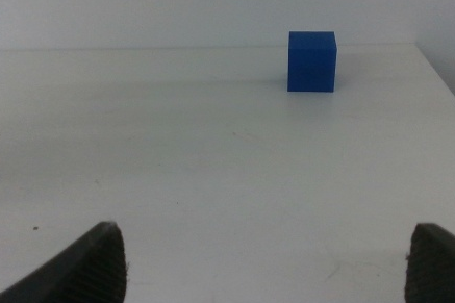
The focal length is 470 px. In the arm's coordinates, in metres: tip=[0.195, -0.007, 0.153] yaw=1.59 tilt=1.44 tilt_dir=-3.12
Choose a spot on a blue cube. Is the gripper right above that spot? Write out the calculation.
Blue cube: at (311, 61)
Going straight down, the gripper lands: below the image
Gap right in the image ≈ 0.064 m
Gap up in the image ≈ 0.385 m
Image right, in the arm's axes = (cos(yaw), sin(yaw)) = (cos(1.59), sin(1.59)) = (-0.019, 1.000)
Image up, in the arm's axes = (-sin(yaw), cos(yaw)) = (-1.000, -0.019)
Move = gap right × image right + gap up × image up = 0.064 × (-0.019, 1.000) + 0.385 × (-1.000, -0.019) = (-0.386, 0.057) m
Target = tip + move = (0.195, -0.007) + (-0.386, 0.057) = (-0.191, 0.050) m
Length of the move = √((-0.386)² + 0.057²) = 0.390 m
Lined up (within 0.02 m)? 0.390 ≥ 0.02, so no
